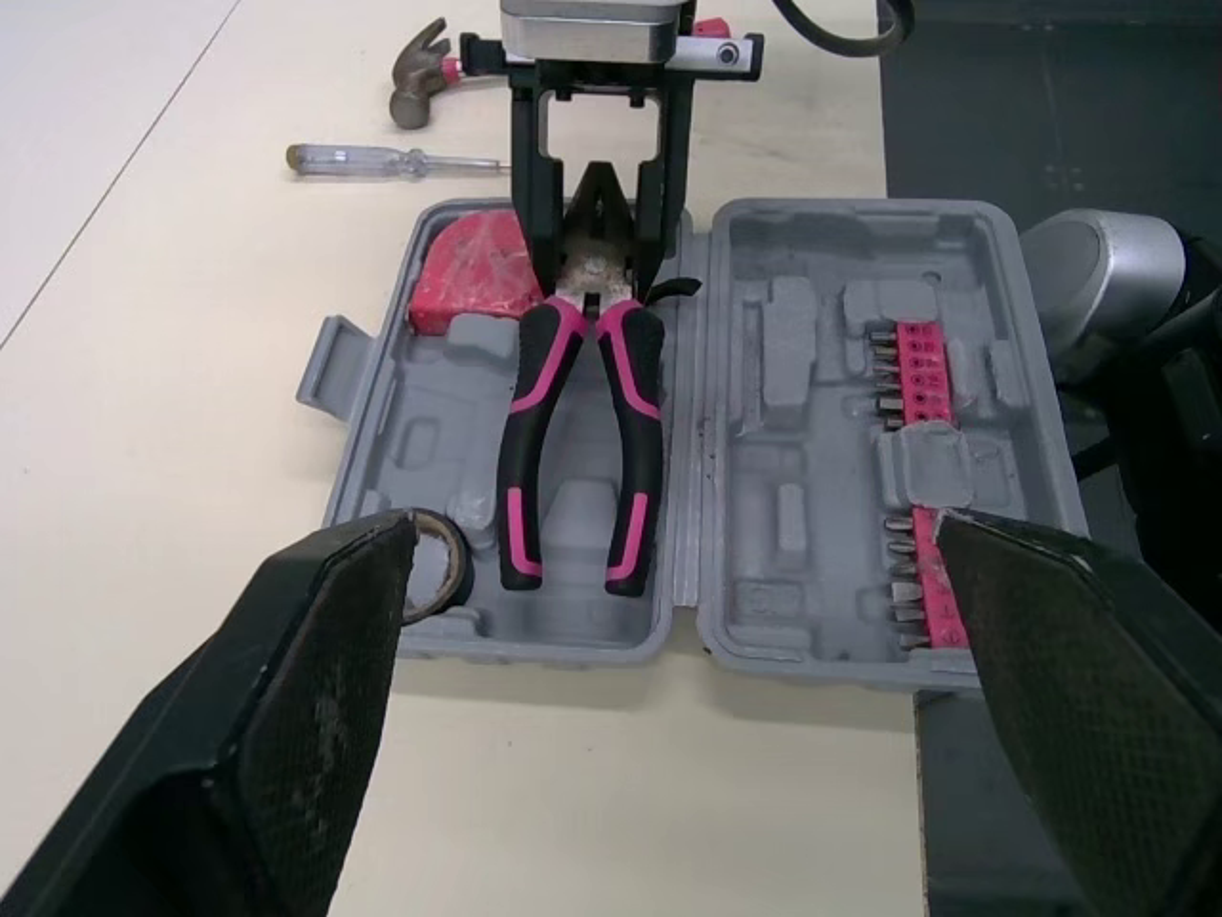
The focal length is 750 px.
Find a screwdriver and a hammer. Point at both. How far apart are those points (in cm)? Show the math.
Screwdriver: pixel (392, 161), depth ≈ 37.5 cm
Hammer: pixel (424, 73), depth ≈ 39.8 cm
Offset across the image ≈ 5.8 cm
Depth offset = 39.8 - 37.5 = 2.3 cm
Total distance = √(offset across the image² + depth offset²) = √(5.8² + 2.3²) = 6.2 cm
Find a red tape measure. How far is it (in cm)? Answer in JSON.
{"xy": [480, 268], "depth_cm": 30.8}
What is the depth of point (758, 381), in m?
0.275
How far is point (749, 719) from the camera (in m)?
0.226
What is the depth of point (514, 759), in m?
0.226
